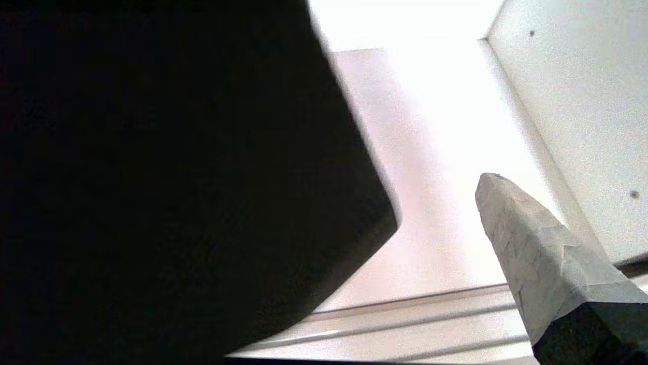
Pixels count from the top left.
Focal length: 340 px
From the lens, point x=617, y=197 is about 500 mm away.
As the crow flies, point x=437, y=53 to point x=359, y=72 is 195 mm.
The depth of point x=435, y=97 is 699 mm.
